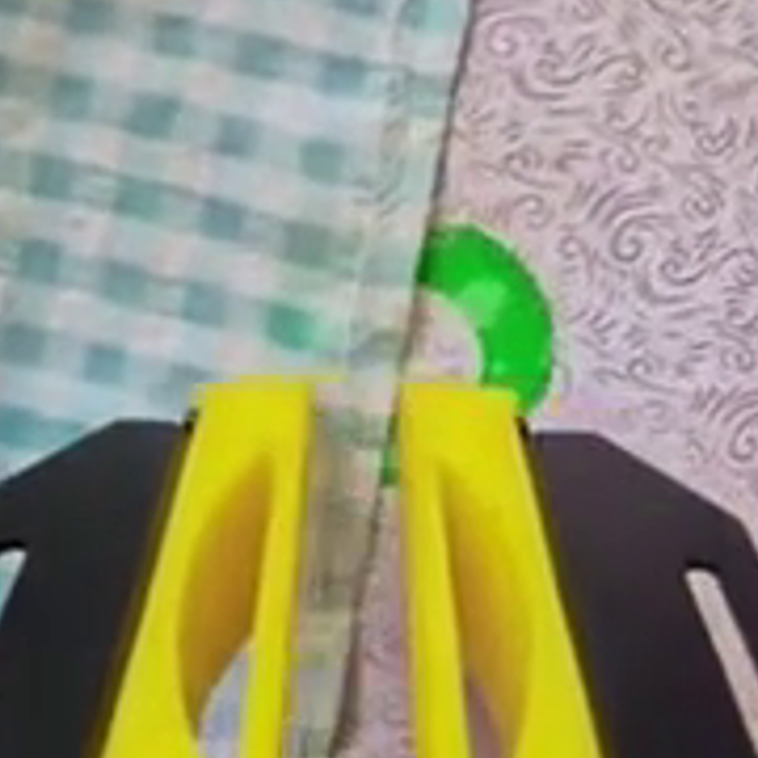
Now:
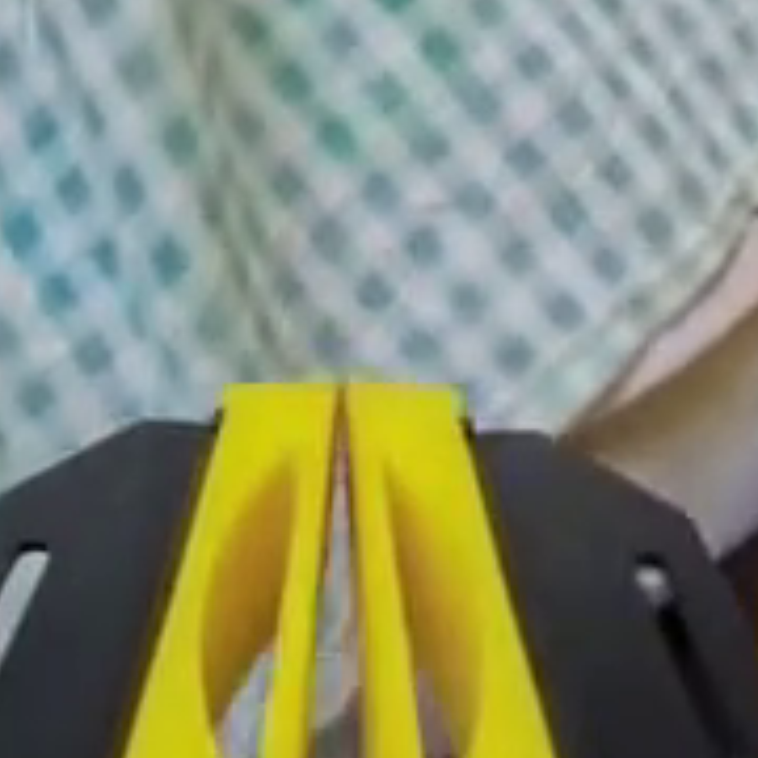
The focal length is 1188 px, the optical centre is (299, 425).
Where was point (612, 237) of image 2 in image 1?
hidden
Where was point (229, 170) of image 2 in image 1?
hidden
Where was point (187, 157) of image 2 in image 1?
hidden
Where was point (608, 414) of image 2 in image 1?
out of view
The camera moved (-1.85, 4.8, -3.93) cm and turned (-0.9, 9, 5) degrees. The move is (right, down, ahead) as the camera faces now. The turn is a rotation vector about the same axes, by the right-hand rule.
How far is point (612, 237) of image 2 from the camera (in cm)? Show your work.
Match in image 1: hidden, so can't triangulate
Depth by eye ≈ 20.7 cm
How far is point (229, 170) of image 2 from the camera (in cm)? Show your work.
Match in image 1: hidden, so can't triangulate
Depth by eye ≈ 19.7 cm
